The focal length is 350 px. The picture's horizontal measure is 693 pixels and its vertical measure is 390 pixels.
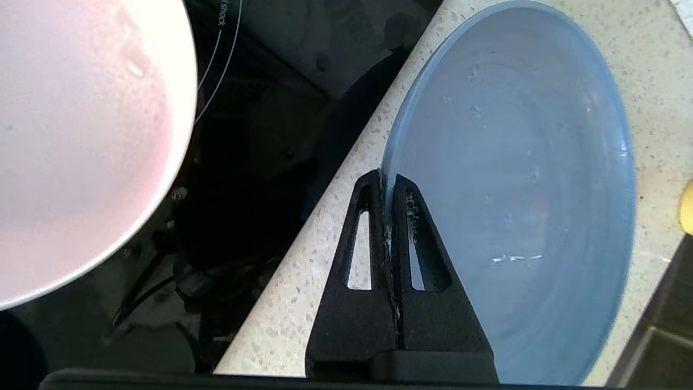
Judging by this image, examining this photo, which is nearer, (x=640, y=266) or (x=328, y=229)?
(x=328, y=229)

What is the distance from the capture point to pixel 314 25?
6.39 inches

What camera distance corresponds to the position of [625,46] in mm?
233

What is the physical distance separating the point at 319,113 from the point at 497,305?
0.484 feet

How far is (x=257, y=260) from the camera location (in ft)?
0.546

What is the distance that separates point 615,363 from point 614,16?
0.848 feet

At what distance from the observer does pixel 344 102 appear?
17.1 centimetres

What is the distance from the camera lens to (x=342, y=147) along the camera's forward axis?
174 mm

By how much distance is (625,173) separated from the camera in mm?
212

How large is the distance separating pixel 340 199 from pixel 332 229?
0.016 m

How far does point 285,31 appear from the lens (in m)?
0.158

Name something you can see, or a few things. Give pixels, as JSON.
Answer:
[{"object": "grey-blue plate", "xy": [520, 179]}]

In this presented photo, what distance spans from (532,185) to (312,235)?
0.134m

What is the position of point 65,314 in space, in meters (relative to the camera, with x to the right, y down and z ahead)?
(-0.114, 0.046, 0.141)

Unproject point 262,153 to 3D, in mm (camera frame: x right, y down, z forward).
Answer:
(-39, -21, 161)

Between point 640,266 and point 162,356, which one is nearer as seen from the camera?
point 162,356

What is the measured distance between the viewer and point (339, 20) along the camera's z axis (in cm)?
16.4
